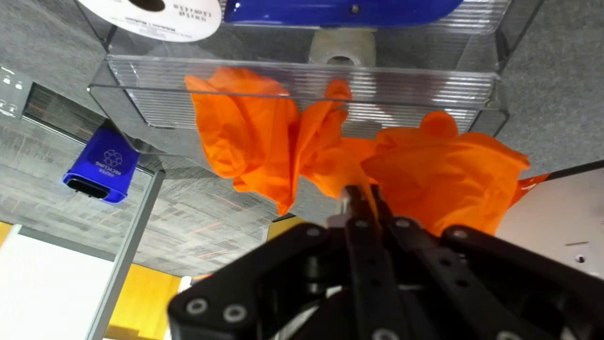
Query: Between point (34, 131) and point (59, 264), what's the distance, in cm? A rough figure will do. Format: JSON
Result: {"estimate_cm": 196}
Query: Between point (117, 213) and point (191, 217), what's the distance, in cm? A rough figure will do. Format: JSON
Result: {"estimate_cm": 58}
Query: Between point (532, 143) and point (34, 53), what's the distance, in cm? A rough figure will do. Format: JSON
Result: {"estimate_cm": 50}
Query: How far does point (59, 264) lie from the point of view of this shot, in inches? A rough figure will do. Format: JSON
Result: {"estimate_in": 123}
